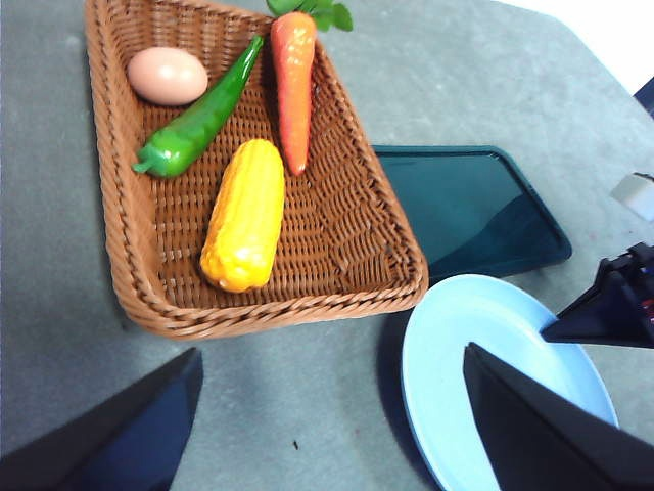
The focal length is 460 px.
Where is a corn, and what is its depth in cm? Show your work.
Location: (246, 215)
Edge pixels: (213, 207), (282, 224)
Size in pixels = sqrt((282 - 213)**2 + (224 - 207)**2) = 71 px
Actual size ~ 4.6 cm
Distance = focal length * actual size / size in pixels = 460 * 4.6 / 71 = 29.8 cm
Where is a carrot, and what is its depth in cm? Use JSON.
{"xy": [293, 86], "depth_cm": 40.0}
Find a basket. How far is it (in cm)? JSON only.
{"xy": [133, 246], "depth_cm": 24.6}
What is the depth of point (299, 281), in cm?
34.0
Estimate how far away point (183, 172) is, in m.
0.357
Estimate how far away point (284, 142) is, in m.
0.391
